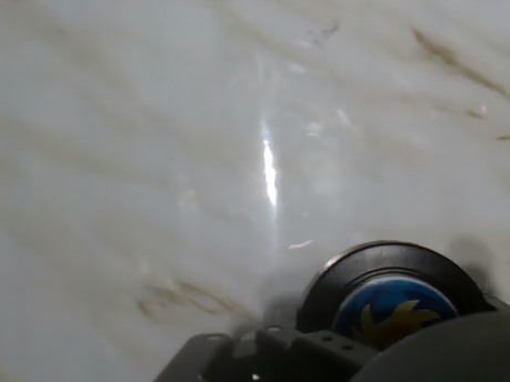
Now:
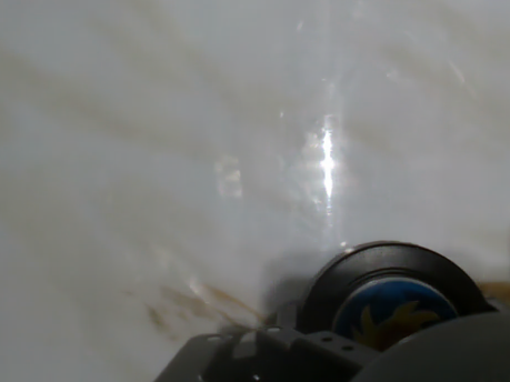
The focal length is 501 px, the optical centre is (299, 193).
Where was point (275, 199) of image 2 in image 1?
[225, 214]
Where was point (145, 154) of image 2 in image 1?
[126, 188]
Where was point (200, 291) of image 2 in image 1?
[175, 287]
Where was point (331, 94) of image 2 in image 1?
[262, 135]
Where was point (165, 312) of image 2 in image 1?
[149, 303]
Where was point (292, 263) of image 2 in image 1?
[241, 260]
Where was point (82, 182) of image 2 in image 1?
[81, 212]
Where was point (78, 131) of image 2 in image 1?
[75, 174]
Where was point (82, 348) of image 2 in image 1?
[89, 334]
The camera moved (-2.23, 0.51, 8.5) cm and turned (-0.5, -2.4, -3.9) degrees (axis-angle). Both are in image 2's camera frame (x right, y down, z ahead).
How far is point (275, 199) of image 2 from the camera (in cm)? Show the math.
Match in image 1: (225, 214)
Lens distortion: small
Corrected for the turn = (225, 214) rotated by (0.5, 2.4, 3.9) degrees = (245, 205)
Disparity in x = 245 - 275 = -30 px
Pixels from centre = 245 - 299 = -54 px
Depth = (focal length * move right - pixels from centre * move ahead) / disparity = (501 * (-2.23) - (-54) * 8.5) / (-30) = (-1117.23 - (-459)) / (-30) = -658.23 / (-30) = 21.9 cm
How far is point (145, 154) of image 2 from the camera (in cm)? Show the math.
Match in image 1: (126, 188)
Lens distortion: small
Corrected for the turn = (126, 188) rotated by (0.5, 2.4, 3.9) degrees = (150, 173)
Disparity in y = 173 - 154 = 19 px
Pixels from centre = 173 - 193 = -20 px
Depth = (focal length * move down - pixels from centre * move ahead) / disparity = (501 * 0.51 - (-20) * 8.5) / 19 = (255.51 - (-170)) / 19 = 425.51 / 19 = 22.4 cm
